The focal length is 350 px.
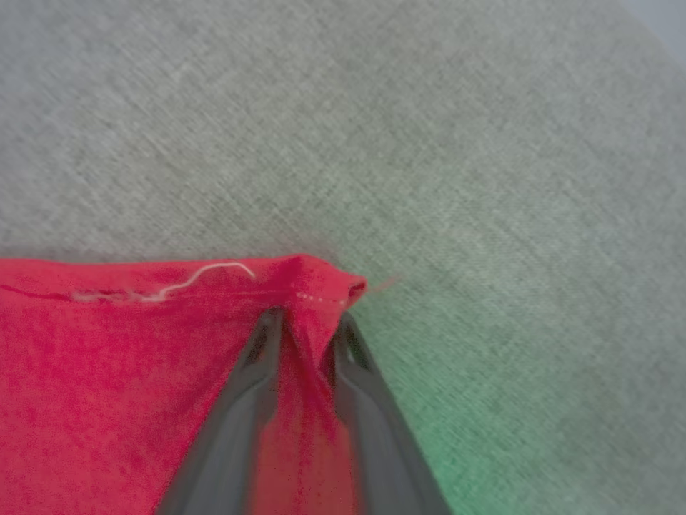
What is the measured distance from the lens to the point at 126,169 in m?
0.088

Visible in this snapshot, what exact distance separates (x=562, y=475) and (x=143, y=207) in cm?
14.7

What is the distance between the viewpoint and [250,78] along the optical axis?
3.81 inches

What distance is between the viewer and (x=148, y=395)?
8.6cm

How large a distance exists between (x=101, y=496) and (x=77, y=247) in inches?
2.52

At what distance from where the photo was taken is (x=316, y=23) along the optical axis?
0.103 m

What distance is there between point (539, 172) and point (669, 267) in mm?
59

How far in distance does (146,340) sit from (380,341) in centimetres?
6.3

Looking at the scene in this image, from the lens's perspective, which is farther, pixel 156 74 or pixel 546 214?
pixel 546 214

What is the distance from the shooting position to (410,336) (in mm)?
104

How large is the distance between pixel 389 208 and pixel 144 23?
0.284 feet

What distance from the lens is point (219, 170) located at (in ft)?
0.306

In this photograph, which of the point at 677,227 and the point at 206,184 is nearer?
the point at 206,184

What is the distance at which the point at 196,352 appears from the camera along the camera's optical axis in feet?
0.294

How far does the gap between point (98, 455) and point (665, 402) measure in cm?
17.3

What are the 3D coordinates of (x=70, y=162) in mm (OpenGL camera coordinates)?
(-72, 25, -84)

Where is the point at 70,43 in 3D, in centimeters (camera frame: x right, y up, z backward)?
(-7.4, 5.9, -8.6)

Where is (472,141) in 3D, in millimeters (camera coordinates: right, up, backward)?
(39, 35, -112)

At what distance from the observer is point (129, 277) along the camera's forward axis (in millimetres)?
85

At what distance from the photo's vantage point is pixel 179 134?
0.299ft

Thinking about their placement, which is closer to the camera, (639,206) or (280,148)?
(280,148)
